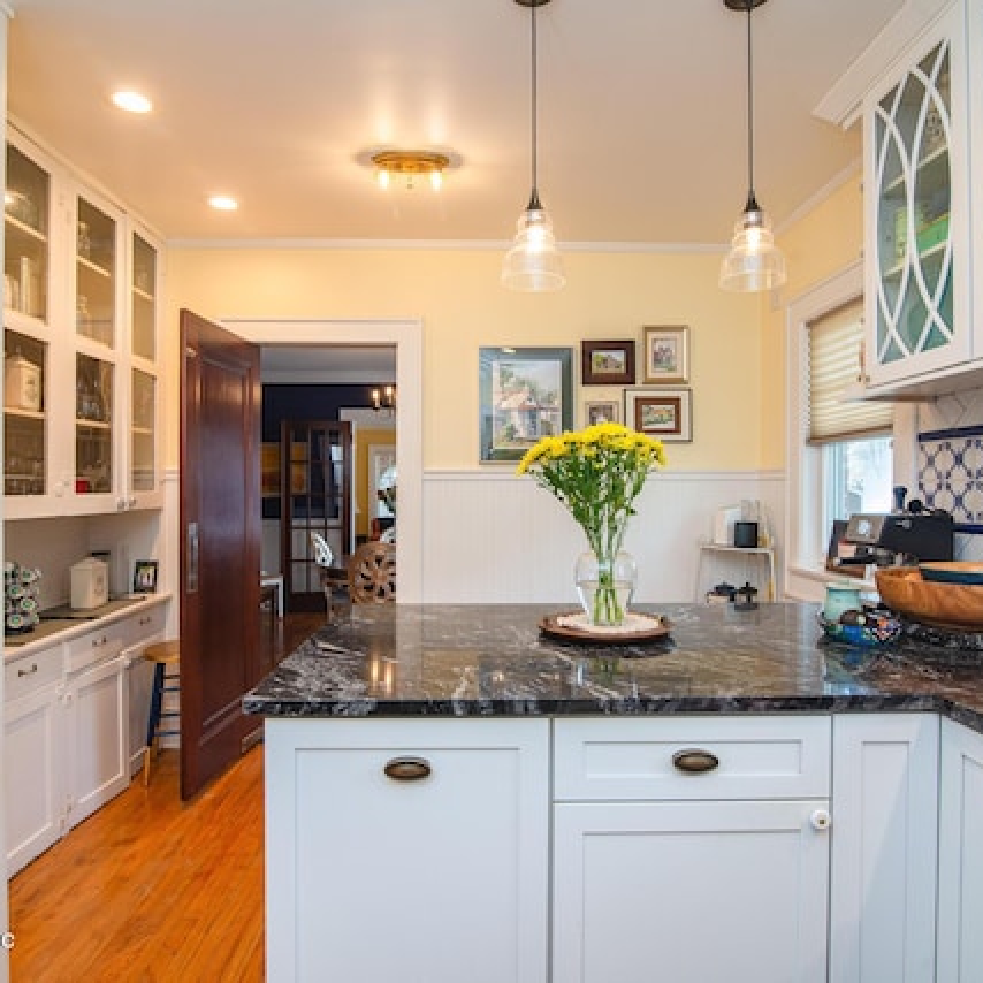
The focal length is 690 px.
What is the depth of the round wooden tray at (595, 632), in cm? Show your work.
Endpoints: (539, 628), (670, 628)
True size ~ 32.4 cm
Size in pixels = 670 - 539 = 131 px
Distance from the camera = focal length * true size / size in pixels = 690 * 32.4 / 131 = 170.7 cm
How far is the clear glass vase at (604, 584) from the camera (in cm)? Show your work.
Endpoints: (619, 551), (619, 625)
True size ~ 18.9 cm
Size in pixels = 625 - 551 = 74 px
Distance from the camera = focal length * true size / size in pixels = 690 * 18.9 / 74 = 176.2 cm
